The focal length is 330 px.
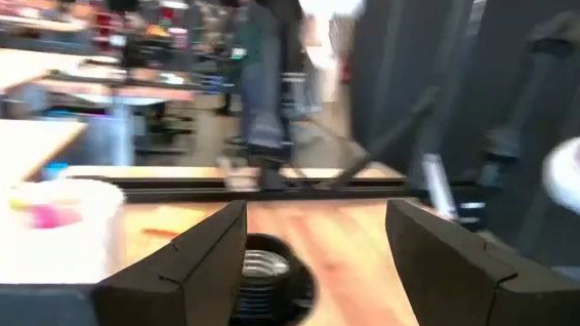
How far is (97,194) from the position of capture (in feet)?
1.277

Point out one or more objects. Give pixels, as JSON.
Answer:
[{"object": "socket", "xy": [263, 272]}]

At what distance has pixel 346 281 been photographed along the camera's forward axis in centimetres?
47.5

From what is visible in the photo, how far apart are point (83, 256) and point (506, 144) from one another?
0.885m

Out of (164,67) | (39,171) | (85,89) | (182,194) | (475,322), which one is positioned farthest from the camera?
(164,67)

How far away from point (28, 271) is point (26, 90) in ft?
5.495

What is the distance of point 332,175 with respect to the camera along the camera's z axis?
805mm

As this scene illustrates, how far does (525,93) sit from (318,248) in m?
0.627

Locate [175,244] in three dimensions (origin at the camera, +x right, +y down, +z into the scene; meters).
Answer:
(-0.025, 0.018, 0.072)

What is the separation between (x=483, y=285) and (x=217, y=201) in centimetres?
61.4

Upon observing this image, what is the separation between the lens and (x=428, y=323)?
0.267 feet

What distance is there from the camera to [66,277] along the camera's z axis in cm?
31.8

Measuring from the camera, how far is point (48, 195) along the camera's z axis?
0.370 m

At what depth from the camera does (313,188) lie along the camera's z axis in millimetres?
710

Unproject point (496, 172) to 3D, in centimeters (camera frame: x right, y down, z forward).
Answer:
(53.3, 2.5, 84.8)

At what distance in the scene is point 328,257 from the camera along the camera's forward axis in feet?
1.716

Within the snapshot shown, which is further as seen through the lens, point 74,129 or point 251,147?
point 74,129

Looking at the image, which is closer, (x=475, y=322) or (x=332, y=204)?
(x=475, y=322)
